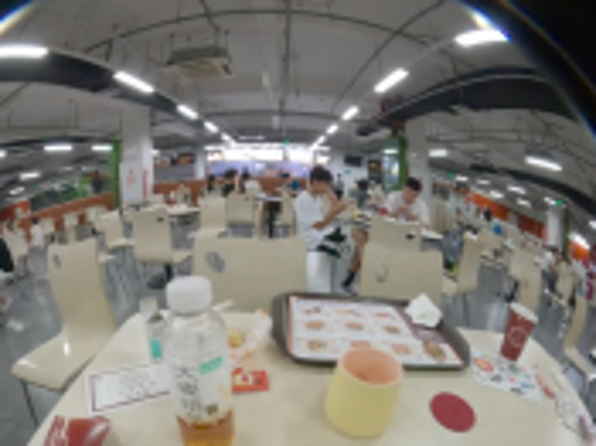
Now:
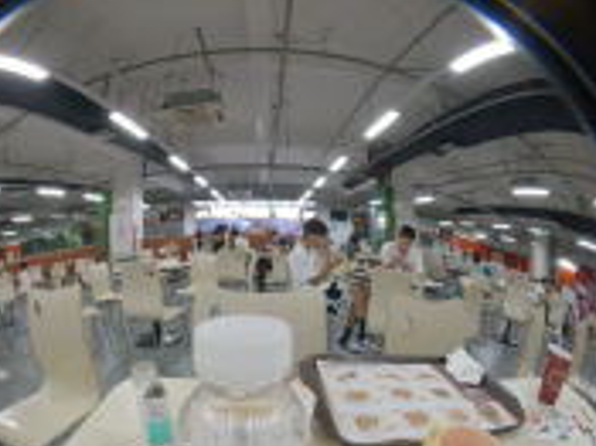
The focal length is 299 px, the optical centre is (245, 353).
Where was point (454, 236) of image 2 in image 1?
[470, 192]
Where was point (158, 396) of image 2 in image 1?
[157, 321]
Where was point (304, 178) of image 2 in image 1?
[317, 124]
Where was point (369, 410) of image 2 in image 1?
[321, 336]
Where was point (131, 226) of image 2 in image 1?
[141, 173]
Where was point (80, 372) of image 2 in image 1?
[97, 313]
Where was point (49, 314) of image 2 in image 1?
[68, 265]
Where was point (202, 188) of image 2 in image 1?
[213, 134]
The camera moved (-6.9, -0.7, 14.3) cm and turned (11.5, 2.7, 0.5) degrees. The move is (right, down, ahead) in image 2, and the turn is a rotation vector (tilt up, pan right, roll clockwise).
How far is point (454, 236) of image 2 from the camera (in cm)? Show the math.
Same point in image 1: (470, 192)
Lens distortion: too large to triangulate
Estimated depth ≈ 607.2 cm
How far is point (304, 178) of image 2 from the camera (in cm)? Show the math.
Same point in image 1: (317, 124)
Lens distortion: too large to triangulate
Estimated depth ≈ 694.9 cm
